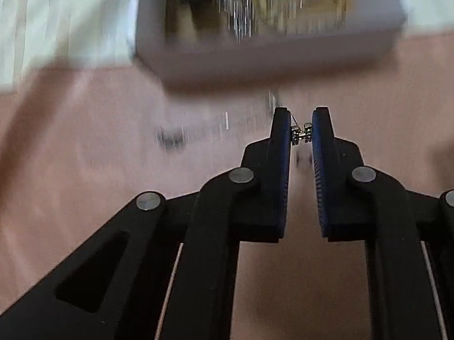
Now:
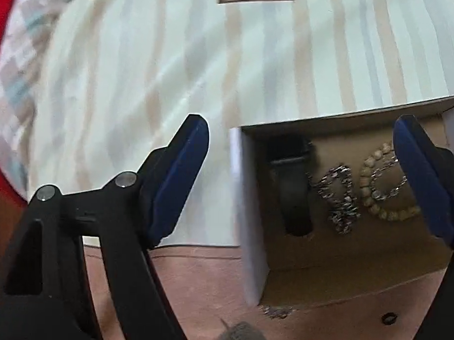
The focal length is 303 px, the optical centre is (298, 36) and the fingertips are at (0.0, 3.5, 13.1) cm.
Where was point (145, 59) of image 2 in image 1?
out of view
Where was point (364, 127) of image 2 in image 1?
out of view
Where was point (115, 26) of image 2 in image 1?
out of view
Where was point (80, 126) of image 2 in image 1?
out of view
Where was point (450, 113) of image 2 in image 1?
out of view
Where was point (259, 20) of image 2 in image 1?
out of view
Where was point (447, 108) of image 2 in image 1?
out of view
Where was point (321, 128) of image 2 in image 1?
out of view
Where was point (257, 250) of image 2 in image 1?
[157, 27]
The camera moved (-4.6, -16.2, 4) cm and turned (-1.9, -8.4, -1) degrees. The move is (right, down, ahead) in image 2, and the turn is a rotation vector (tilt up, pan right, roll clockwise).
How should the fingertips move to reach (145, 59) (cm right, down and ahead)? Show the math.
Same point in image 1: out of view, so can't triangulate
Depth by eye ~ 26.4 cm
Right of the camera ~ -14.7 cm
Down from the camera ~ 2.2 cm
From the fingertips = (right, down, depth) - fingertips = (-14.7, 2.2, 26.4) - (0.0, 3.5, 13.1) = (-14.7, -1.3, 13.3) cm
Is that point where the fingertips would close? no
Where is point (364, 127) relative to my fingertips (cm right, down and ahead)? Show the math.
Same point in image 1: out of view, so can't triangulate
Depth by eye ~ 23.7 cm
Right of the camera ~ 5.4 cm
Down from the camera ~ 7.5 cm
From the fingertips = (right, down, depth) - fingertips = (5.4, 7.5, 23.7) - (0.0, 3.5, 13.1) = (5.4, 4.0, 10.6) cm
Is that point where the fingertips would close? no
